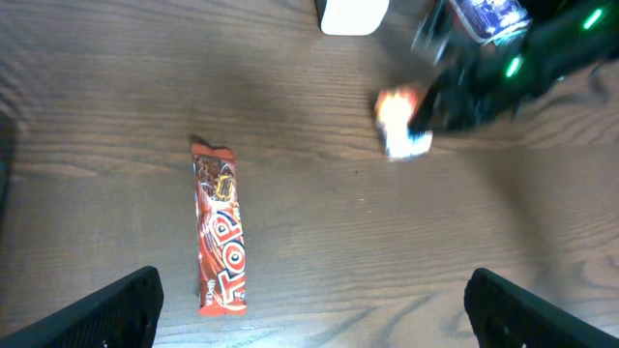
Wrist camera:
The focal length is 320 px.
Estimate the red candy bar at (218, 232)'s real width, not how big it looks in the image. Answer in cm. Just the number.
4
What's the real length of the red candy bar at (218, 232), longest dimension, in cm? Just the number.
18
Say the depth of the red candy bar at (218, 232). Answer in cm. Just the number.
32
